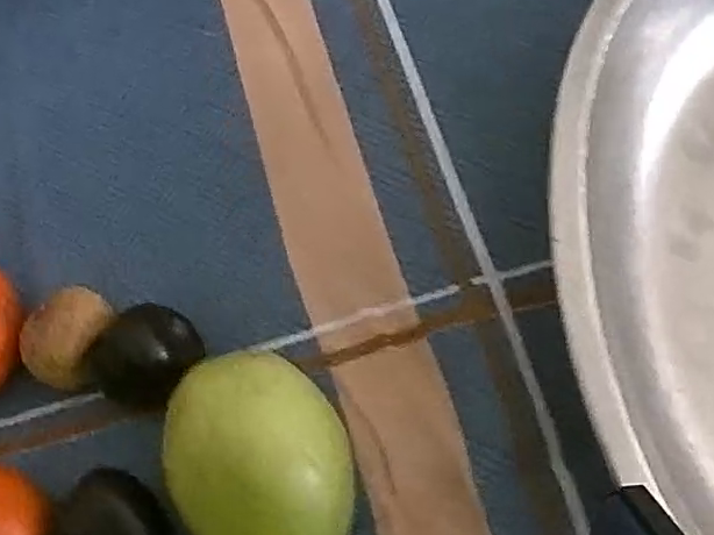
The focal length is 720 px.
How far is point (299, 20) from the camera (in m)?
0.202
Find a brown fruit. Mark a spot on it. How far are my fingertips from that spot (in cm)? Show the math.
Where the fingertips would meet: at (289, 483), depth: about 12.9 cm
Brown fruit: at (57, 334), depth: about 16.9 cm
Ahead = object depth - fingertip depth = 16.9 - 12.9 = 4.0 cm
Right of the fingertips: about -5.6 cm
Down from the fingertips: about -2.5 cm
Straight-line distance = sqrt(ahead^2 + right^2 + down^2) = sqrt(4.0^2 + (-5.6)^2 + (-2.5)^2) = 7.3 cm
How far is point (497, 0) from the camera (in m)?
0.193
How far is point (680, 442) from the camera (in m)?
0.144
